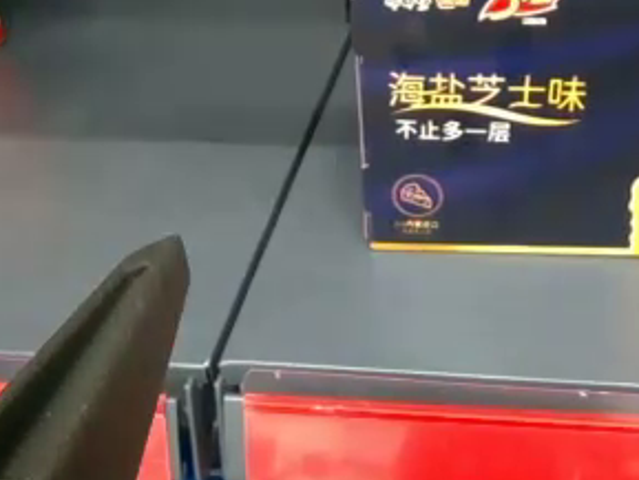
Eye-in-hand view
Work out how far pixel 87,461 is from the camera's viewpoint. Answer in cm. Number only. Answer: 8.7
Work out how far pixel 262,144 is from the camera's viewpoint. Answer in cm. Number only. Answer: 33.5
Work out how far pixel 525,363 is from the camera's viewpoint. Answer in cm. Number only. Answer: 20.9
